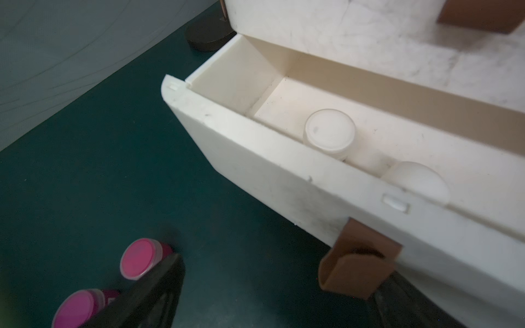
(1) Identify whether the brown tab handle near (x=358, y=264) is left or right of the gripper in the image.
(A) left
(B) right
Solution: B
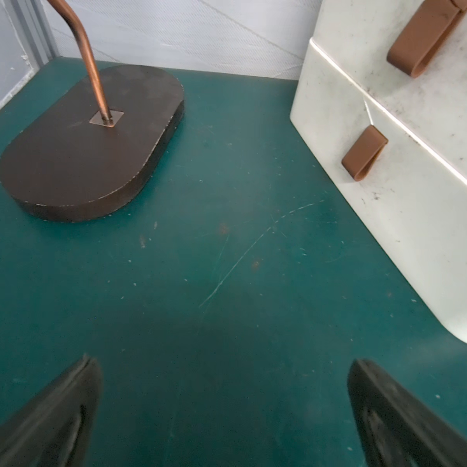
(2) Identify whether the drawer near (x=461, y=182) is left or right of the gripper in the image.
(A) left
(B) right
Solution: B
